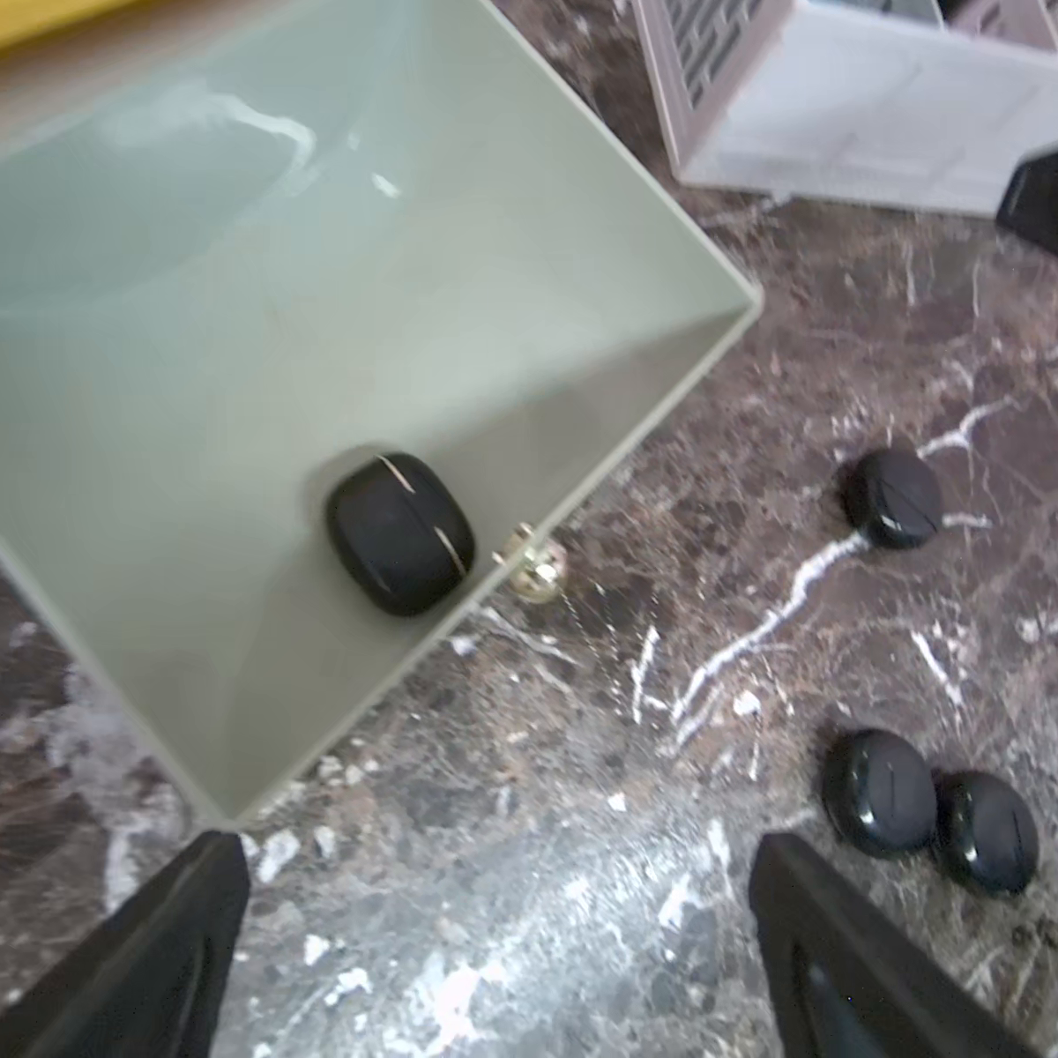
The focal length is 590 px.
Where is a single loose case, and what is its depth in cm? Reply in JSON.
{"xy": [891, 499], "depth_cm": 28.6}
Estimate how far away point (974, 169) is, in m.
0.35
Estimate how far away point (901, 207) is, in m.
0.37
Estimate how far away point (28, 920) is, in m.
0.18
